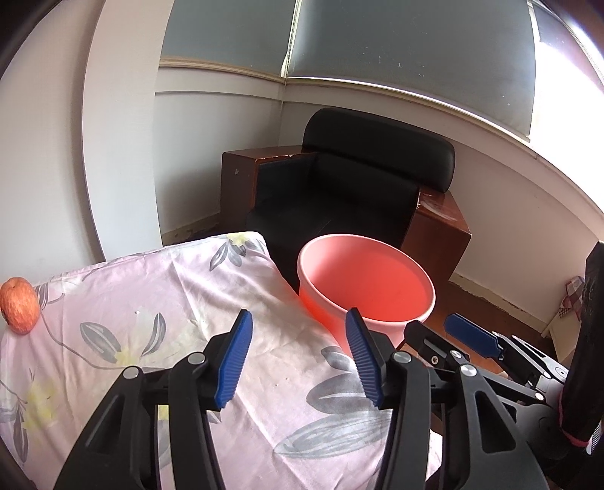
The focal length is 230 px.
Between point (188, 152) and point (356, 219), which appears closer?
point (356, 219)

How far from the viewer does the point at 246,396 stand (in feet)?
0.643

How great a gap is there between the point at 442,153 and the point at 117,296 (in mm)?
1247

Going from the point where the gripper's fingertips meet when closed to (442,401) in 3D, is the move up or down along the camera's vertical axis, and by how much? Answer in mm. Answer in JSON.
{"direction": "down", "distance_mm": 19}

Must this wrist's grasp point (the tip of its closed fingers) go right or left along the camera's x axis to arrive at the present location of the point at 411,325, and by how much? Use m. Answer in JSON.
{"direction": "right", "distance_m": 0.077}

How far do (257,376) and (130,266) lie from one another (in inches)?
10.20

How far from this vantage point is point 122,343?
8.02 inches

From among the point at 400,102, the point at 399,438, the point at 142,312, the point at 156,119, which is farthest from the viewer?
the point at 400,102

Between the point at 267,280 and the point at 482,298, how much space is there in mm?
1523

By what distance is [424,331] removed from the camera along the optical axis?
0.131 m

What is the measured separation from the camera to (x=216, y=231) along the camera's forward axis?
1.310 m

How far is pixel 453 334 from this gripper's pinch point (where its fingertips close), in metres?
0.137

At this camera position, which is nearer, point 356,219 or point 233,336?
point 233,336

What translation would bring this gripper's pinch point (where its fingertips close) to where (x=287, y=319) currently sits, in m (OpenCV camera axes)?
(-0.015, 0.044, 0.150)

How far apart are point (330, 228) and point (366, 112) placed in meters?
0.804

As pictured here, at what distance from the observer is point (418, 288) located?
36.0cm

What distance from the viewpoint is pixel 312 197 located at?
1038 mm

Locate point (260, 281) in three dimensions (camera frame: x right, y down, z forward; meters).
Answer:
(-0.057, 0.038, 0.333)

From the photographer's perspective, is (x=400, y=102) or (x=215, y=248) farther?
(x=400, y=102)

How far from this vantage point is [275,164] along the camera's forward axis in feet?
2.812

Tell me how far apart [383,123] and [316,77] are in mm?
569

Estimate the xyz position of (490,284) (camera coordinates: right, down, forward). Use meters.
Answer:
(1.212, 0.181, 1.104)

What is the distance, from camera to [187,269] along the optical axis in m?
0.326

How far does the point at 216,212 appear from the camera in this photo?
1391mm

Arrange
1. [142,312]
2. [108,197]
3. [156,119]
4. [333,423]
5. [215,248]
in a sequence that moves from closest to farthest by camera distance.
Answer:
[333,423] → [142,312] → [215,248] → [108,197] → [156,119]

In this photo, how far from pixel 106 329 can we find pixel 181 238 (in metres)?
1.079

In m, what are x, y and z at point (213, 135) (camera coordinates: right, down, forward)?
(-0.476, -0.659, 1.092)
